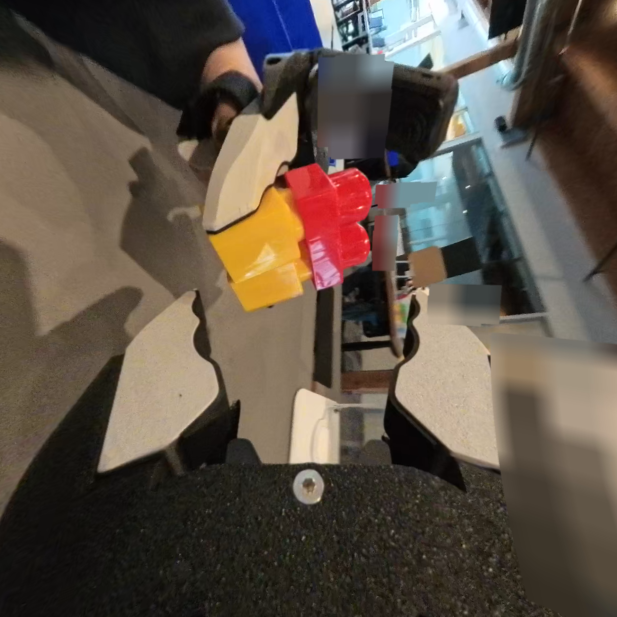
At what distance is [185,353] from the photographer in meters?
0.084

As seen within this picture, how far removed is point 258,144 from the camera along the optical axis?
11.3 cm

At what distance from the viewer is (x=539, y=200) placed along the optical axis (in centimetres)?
390.2

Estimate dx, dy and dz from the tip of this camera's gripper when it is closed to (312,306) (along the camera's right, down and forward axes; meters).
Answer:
(0.009, 0.005, 0.381)

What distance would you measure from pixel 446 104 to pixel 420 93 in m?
0.017

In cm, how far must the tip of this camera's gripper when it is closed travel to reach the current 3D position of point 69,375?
14.9

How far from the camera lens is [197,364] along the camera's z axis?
0.080 m

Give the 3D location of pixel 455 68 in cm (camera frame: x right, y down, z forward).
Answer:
(227.7, -370.7, 400.0)

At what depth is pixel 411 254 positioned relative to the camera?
6.781 ft

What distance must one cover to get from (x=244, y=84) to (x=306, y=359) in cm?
39.3

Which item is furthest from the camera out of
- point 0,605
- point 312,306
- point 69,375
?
point 312,306

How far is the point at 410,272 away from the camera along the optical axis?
2014 mm

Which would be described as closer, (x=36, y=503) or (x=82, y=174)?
(x=36, y=503)

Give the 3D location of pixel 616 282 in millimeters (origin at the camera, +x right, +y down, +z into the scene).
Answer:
(3583, -301, 3014)

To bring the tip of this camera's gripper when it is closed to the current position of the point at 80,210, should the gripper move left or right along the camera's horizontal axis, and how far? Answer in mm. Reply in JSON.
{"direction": "left", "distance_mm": 148}

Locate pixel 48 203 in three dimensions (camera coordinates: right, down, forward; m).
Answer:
(-0.155, -0.063, 0.154)

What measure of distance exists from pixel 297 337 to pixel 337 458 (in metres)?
0.287

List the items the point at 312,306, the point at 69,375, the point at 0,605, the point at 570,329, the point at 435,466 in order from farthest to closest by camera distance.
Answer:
the point at 570,329 > the point at 312,306 > the point at 69,375 > the point at 435,466 > the point at 0,605

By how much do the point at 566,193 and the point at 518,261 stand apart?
1119 millimetres

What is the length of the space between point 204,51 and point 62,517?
226mm

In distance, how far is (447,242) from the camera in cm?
435.5

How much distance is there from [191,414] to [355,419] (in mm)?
3590

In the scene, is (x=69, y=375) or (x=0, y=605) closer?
(x=0, y=605)

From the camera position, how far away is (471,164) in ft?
15.800

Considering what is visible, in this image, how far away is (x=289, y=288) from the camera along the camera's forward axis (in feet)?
0.508

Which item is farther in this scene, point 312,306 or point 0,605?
point 312,306

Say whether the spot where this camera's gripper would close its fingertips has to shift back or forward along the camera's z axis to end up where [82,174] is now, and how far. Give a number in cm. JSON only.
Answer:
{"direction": "forward", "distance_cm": 3.0}
